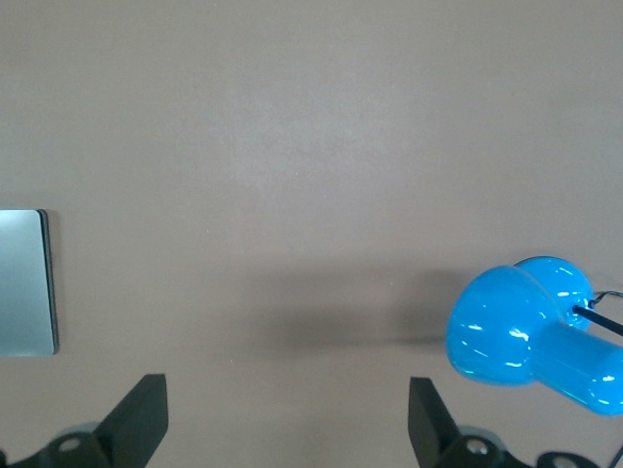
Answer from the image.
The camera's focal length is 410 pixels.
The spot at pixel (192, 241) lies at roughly 58.4 centimeters from the camera.
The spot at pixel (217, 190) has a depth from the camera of 57.6 centimeters.
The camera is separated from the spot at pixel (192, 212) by 58.0 centimeters.
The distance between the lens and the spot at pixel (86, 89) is 56.7 centimeters.
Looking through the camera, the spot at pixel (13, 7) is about 55.9 centimeters away.
